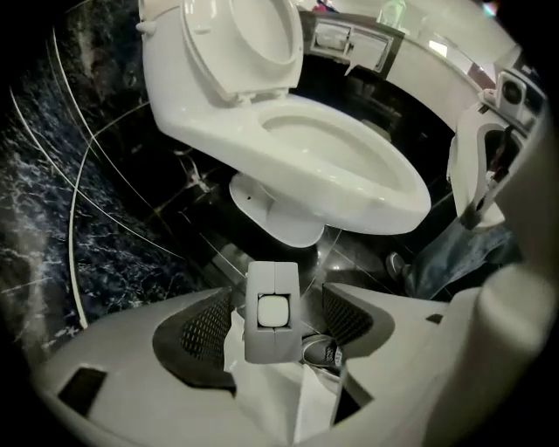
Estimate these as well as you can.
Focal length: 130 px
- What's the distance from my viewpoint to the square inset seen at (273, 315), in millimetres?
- Its depth is about 73 millimetres.
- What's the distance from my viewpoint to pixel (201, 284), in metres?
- 0.312 metres or so.
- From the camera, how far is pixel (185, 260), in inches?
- Around 14.2 inches.
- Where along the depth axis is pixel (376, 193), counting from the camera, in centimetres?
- Depth: 14.6 centimetres.
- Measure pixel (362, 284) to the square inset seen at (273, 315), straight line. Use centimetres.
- About 54.7 centimetres, straight-line.
